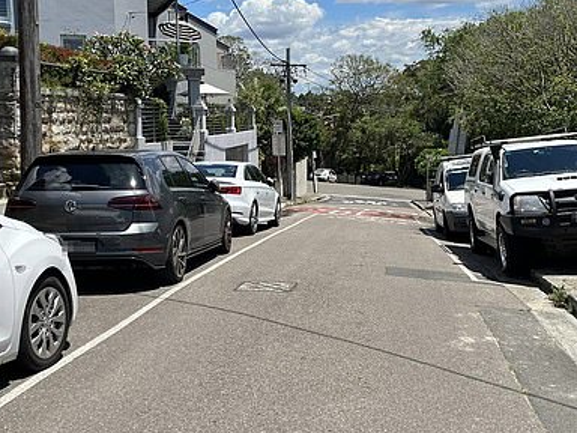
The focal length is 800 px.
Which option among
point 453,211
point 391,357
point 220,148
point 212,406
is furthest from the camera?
point 220,148

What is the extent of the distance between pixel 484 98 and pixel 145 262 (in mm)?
21351

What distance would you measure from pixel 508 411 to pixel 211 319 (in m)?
3.51

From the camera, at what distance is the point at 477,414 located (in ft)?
17.2

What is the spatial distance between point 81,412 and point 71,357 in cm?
146

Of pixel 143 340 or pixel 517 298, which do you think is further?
pixel 517 298

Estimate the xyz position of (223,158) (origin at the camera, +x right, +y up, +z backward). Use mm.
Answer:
(-2258, 2011, -28038)

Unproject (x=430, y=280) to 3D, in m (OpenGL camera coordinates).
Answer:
(1.97, -0.88, -11.05)

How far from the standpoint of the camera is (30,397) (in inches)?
221

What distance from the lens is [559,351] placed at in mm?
7059

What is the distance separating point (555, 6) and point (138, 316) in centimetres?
2316

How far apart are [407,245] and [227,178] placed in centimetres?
412

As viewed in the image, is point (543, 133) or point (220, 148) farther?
point (220, 148)

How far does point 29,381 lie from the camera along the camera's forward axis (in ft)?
19.7

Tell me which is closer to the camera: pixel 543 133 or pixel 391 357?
pixel 391 357

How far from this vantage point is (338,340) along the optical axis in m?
7.17

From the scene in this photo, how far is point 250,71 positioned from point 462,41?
31476 millimetres

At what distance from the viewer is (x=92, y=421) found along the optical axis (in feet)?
16.8

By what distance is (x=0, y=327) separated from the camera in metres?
5.48

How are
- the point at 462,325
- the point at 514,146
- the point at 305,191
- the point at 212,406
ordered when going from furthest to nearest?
the point at 305,191, the point at 514,146, the point at 462,325, the point at 212,406

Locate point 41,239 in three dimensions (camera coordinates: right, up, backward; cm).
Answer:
(-188, -18, -626)

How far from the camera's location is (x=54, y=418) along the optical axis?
5179 millimetres

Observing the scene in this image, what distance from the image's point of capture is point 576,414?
5311mm
